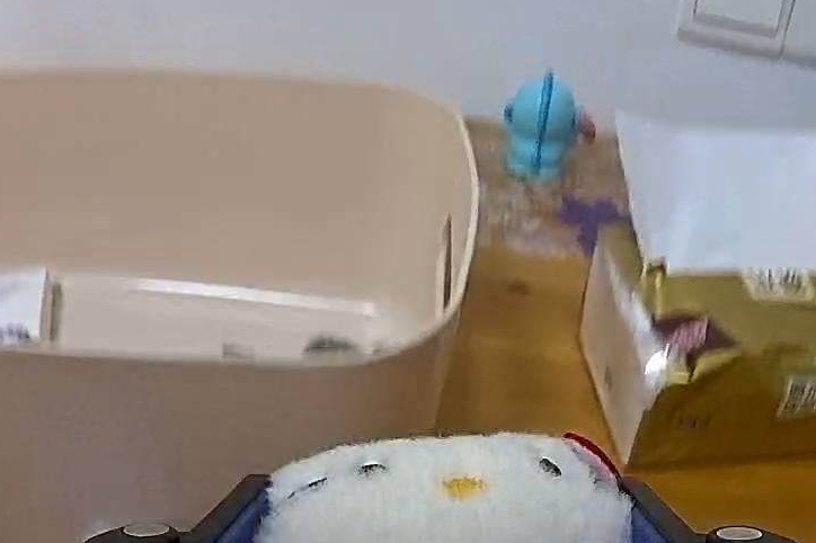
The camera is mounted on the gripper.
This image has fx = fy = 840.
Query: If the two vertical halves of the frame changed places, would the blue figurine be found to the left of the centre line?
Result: yes
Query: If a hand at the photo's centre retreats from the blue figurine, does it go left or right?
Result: left
